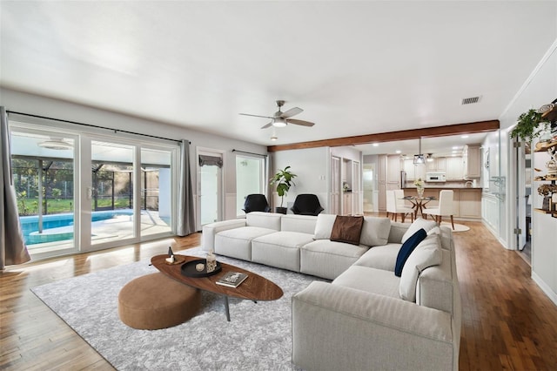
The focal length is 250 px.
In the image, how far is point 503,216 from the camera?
468 centimetres

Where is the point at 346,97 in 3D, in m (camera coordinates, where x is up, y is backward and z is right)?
(1.32, -3.76, 1.02)

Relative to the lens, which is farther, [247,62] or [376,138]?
[376,138]

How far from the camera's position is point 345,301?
4.52ft

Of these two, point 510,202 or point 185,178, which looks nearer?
point 510,202

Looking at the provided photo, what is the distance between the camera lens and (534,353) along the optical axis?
67.0 inches

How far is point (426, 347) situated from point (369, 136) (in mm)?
5840

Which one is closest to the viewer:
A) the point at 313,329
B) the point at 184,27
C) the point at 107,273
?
the point at 313,329

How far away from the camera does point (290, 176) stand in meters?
7.47

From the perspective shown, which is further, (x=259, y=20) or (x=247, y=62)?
(x=247, y=62)

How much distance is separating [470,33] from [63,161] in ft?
18.3

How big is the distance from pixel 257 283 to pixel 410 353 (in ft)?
3.92

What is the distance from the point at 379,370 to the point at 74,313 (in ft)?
8.26

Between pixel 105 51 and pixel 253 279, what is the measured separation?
103 inches

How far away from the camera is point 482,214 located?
7.39 meters

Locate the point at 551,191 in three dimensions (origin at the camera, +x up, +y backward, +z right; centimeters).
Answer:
(-5, -221, 240)

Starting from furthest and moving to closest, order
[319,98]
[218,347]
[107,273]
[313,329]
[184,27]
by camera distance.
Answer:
[319,98], [107,273], [184,27], [218,347], [313,329]

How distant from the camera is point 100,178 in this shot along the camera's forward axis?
14.8ft

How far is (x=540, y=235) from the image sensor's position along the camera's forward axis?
2.76 m

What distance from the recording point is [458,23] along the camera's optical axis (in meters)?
2.04

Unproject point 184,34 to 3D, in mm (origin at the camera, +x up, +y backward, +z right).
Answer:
(1321, -2199, -818)

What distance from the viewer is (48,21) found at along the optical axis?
2.02m

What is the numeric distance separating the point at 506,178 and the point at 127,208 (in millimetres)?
6983
